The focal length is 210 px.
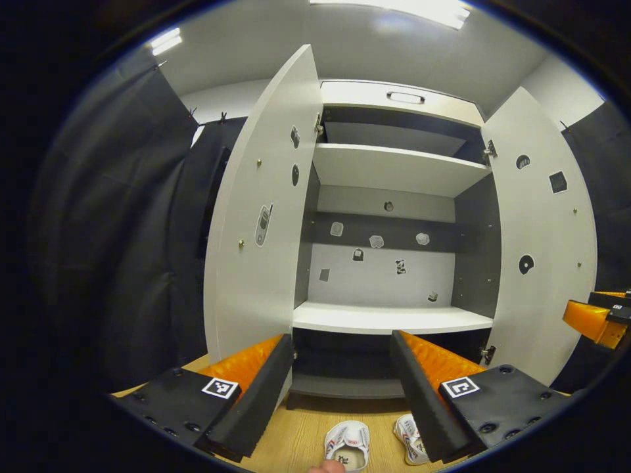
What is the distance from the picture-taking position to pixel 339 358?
0.57 metres

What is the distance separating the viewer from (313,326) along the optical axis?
0.41 m

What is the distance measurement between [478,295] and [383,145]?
670 millimetres

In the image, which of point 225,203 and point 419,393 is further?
point 225,203

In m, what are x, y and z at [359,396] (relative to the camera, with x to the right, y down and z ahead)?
(0.083, 0.411, 0.337)

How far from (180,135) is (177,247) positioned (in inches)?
26.70

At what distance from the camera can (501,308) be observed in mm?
312

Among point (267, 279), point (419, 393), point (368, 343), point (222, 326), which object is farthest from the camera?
point (368, 343)

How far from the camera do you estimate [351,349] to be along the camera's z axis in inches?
24.93

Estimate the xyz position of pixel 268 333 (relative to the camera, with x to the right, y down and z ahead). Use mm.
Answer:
(-76, 165, 284)

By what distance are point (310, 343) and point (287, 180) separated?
0.62m

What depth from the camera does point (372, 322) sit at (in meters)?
0.44

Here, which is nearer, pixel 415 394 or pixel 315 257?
pixel 415 394

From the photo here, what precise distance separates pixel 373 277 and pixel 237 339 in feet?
1.89

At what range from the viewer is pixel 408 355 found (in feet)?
0.32

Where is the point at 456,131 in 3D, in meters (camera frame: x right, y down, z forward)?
(0.434, -0.393, 0.480)

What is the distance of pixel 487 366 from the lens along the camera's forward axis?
10.86 inches

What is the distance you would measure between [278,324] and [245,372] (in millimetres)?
258

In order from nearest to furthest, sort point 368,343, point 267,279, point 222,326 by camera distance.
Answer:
point 222,326, point 267,279, point 368,343

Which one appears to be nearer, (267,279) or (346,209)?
(267,279)

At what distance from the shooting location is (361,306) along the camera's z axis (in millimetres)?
621

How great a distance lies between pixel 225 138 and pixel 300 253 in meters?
0.97

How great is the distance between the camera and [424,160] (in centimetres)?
48.2
